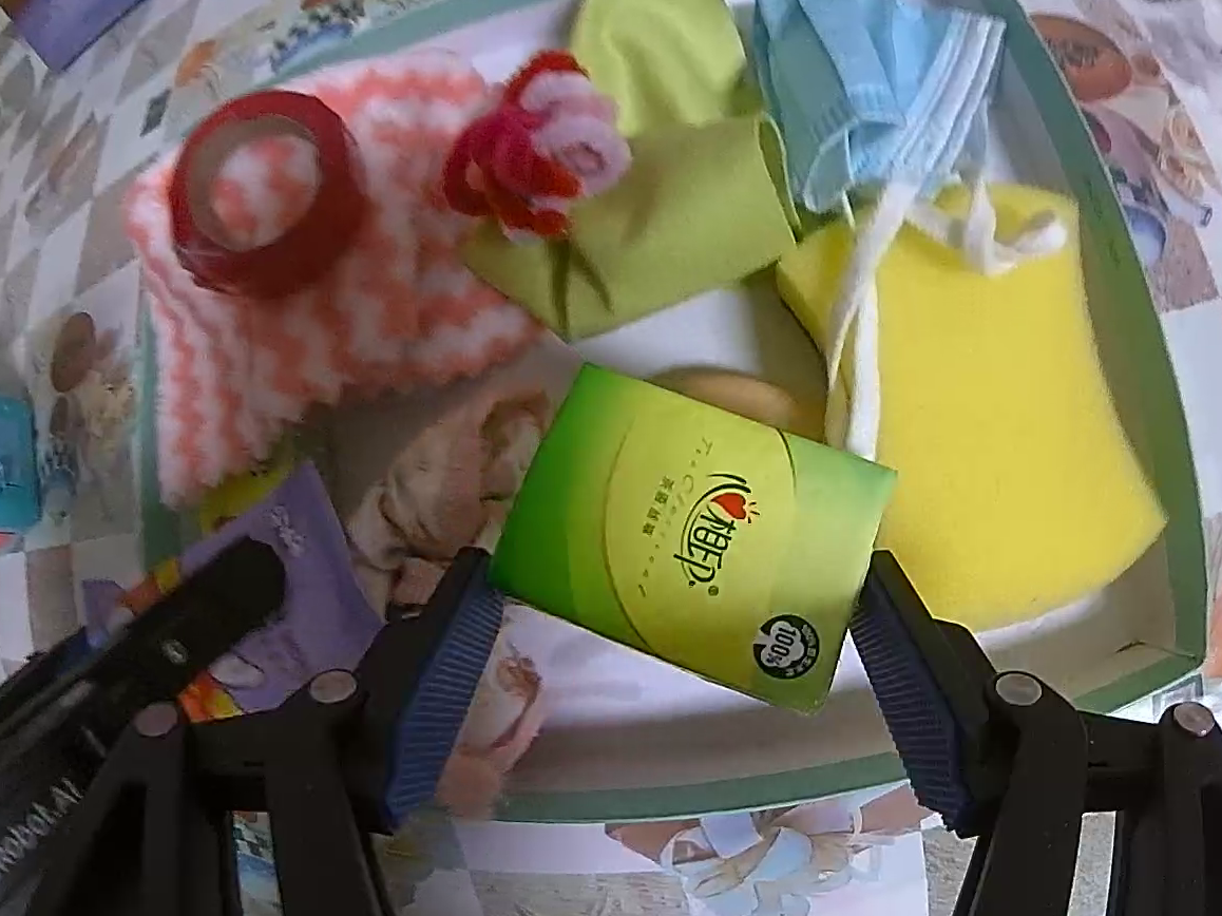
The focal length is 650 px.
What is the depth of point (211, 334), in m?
0.155
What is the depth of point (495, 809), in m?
0.122
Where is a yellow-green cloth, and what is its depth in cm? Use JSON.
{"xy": [693, 216], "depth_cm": 12.2}
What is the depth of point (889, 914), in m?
0.132
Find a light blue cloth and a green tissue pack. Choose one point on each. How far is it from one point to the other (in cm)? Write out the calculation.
Light blue cloth: pixel (875, 89), depth ≈ 12.6 cm
Green tissue pack: pixel (710, 540), depth ≈ 10.5 cm
Gap across the image ≈ 9.8 cm
Depth gap = 12.6 − 10.5 = 2.1 cm
Distance = √(gap across the image² + depth gap²) = √(9.8² + 2.1²) = 10.0 cm
